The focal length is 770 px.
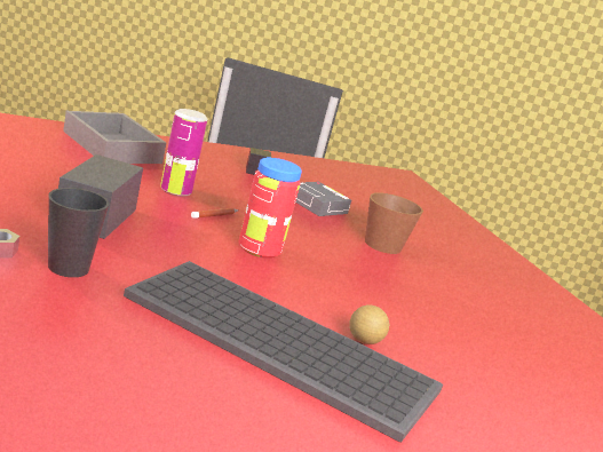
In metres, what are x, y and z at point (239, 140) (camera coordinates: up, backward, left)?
(0.305, -2.740, 0.220)

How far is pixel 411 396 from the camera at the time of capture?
2.701ft

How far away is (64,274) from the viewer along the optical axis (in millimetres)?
900

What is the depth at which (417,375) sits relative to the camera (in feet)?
2.859

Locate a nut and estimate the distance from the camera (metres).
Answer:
(0, 243), 0.895 metres

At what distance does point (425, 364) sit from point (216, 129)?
75.67 inches

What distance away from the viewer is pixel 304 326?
905 millimetres

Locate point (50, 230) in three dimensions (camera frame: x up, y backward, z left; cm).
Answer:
(-0.5, -88.4, 29.2)

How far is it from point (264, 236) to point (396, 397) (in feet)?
1.162

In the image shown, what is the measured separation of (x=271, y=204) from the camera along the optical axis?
1.068 meters

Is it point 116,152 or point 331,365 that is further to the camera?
point 116,152

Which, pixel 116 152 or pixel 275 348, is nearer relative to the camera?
pixel 275 348

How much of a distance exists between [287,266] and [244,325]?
0.241 metres

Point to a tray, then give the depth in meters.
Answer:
(114,131), 1.472 meters

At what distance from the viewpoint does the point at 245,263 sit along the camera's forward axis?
107.0cm

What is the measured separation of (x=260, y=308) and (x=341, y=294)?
172 mm

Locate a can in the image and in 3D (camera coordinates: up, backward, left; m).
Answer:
(183, 152), at (0.116, -1.216, 0.187)

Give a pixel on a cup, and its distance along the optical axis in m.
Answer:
(73, 229), 0.872 m

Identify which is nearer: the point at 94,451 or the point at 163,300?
the point at 94,451

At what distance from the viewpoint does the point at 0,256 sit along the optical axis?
902 mm

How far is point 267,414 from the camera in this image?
751mm
